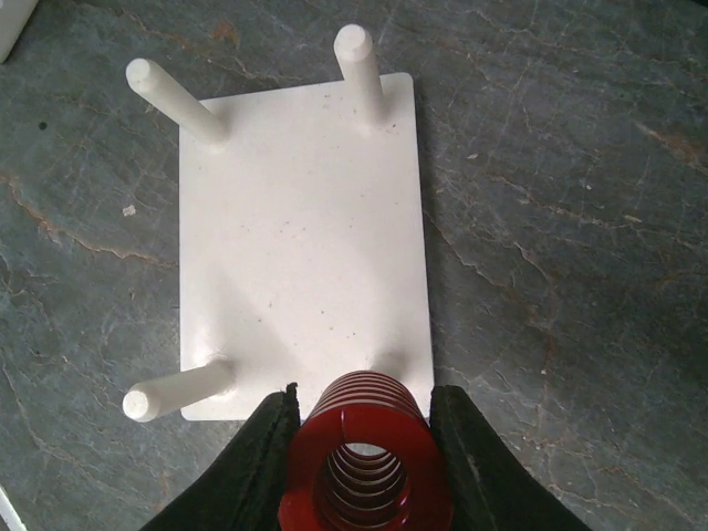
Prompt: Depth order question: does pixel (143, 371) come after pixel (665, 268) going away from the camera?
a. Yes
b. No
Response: a.

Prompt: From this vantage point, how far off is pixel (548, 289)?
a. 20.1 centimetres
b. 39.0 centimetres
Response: a.

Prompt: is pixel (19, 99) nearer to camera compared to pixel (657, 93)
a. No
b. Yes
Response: a.

